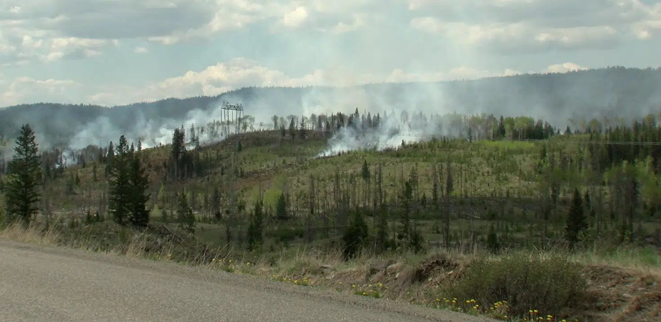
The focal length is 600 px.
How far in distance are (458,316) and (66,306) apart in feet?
16.5

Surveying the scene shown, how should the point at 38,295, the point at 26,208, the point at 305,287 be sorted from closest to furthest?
the point at 38,295, the point at 305,287, the point at 26,208

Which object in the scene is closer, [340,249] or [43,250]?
[43,250]

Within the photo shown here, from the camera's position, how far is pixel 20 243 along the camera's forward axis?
13.5 m

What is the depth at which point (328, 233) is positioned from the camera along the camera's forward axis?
3147 inches

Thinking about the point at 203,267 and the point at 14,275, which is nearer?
the point at 14,275

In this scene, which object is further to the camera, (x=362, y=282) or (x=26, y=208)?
(x=26, y=208)

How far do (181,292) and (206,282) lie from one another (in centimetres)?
86

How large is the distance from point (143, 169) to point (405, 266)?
61.5 metres

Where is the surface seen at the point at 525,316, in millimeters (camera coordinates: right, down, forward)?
(3135, 2496, 9680)

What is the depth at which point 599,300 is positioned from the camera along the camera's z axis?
1062 centimetres

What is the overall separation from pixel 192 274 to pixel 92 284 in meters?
1.76

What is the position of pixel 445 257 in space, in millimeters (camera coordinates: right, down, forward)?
(2501, 2095, 13133)

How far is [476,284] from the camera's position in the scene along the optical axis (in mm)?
10445

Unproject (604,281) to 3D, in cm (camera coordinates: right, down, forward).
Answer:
(509, 224, 1120)

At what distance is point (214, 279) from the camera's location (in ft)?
31.9

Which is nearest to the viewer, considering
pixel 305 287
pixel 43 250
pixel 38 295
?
pixel 38 295

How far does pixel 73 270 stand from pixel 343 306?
15.5 ft

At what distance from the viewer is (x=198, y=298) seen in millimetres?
8141

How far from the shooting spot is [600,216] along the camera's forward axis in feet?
261

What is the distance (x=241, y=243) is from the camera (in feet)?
203

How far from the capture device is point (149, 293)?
27.3ft

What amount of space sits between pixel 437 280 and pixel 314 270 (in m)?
2.70
